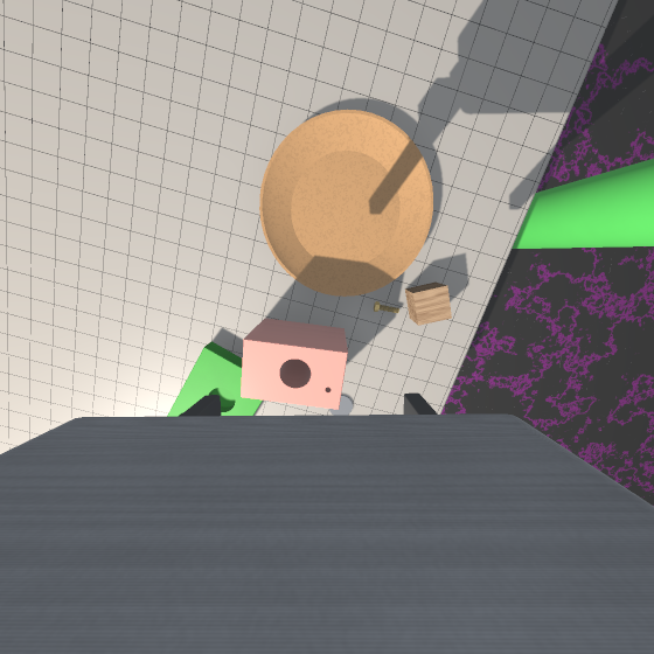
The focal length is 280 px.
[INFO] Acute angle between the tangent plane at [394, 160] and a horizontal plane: 22°
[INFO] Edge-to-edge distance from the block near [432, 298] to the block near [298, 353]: 5.8 centimetres
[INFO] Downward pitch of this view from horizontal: 75°
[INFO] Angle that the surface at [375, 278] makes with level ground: 25°
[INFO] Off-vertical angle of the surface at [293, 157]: 66°
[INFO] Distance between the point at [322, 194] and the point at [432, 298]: 11.8 centimetres
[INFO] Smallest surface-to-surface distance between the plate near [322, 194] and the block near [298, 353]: 3.0 centimetres
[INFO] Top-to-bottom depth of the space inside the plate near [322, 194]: 0.9 centimetres
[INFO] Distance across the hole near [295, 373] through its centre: 2.2 centimetres
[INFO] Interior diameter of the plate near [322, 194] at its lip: 12.8 centimetres
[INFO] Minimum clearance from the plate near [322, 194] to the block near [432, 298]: 1.5 centimetres
